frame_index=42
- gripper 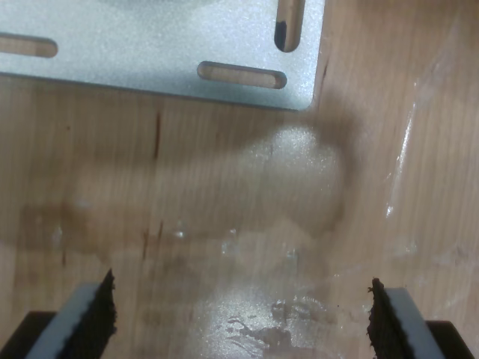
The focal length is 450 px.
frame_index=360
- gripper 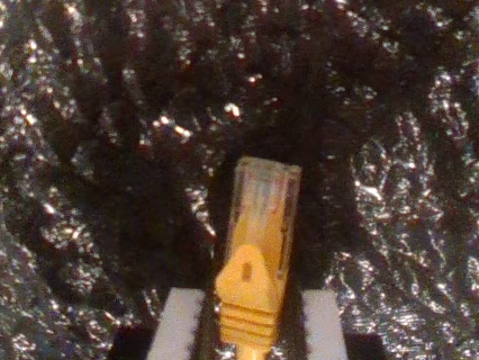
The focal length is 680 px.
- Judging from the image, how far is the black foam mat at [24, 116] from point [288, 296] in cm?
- 6.1 centimetres.
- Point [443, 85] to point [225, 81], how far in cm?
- 4.0 centimetres.
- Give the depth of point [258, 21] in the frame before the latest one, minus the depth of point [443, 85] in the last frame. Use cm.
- 3.1 centimetres.
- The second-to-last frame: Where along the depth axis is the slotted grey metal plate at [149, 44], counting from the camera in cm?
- 15.3 centimetres.
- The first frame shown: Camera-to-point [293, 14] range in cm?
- 15.9 centimetres.
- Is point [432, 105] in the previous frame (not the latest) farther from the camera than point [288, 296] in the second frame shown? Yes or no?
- Yes.
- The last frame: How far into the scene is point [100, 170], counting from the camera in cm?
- 12.9 centimetres.
